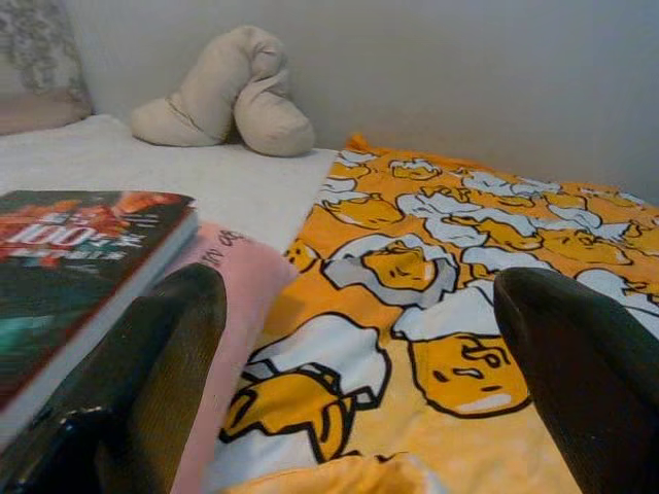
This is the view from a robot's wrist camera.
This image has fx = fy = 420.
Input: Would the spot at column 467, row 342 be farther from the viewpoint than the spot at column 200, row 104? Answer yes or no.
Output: no
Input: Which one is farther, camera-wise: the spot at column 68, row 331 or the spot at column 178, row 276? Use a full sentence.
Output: When the spot at column 68, row 331 and the spot at column 178, row 276 are compared by camera distance, the farther is the spot at column 68, row 331.
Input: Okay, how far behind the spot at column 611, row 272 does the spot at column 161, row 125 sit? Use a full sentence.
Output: Relative to the spot at column 611, row 272, the spot at column 161, row 125 is further back by 45.8 centimeters.
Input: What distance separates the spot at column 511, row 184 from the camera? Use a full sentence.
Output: Measured from the camera, the spot at column 511, row 184 is 102.1 centimeters away.
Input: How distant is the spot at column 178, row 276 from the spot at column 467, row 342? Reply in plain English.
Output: Straight-line distance, the spot at column 467, row 342 to the spot at column 178, row 276: 37.9 centimeters.
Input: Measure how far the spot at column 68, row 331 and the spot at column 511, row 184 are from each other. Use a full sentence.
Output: The Euclidean distance from the spot at column 68, row 331 to the spot at column 511, row 184 measures 102.5 centimeters.
